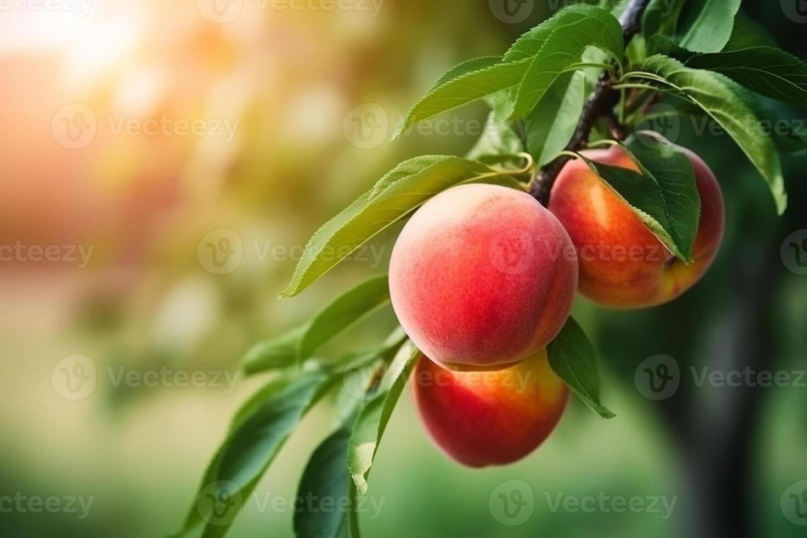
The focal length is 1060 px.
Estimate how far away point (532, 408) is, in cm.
47.9
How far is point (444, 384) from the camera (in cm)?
48.3
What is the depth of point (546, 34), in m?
0.388
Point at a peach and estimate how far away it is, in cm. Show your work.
Pixel: (483, 276)
Endpoints: (402, 325), (562, 228)
Size in pixels = sqrt((562 - 402)^2 + (325 - 228)^2) = 187 px
Physical size ≈ 7.1 cm
Depth = focal length * physical size / size in pixels = 1060 * 7.1 / 187 = 40.2 cm
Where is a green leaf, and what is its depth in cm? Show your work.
Pixel: (383, 211)
Endpoints: (282, 293), (474, 161)
Size in pixels = sqrt((474 - 282)^2 + (293 - 161)^2) = 233 px
Physical size ≈ 9.1 cm
Depth = focal length * physical size / size in pixels = 1060 * 9.1 / 233 = 41.4 cm
